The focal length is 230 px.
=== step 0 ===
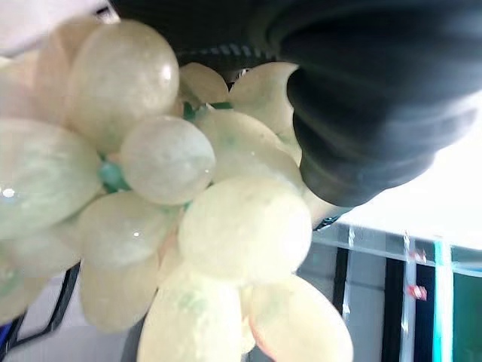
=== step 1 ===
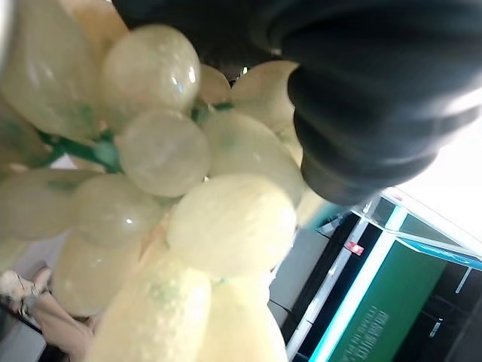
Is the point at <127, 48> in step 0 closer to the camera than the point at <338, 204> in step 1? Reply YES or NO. YES.
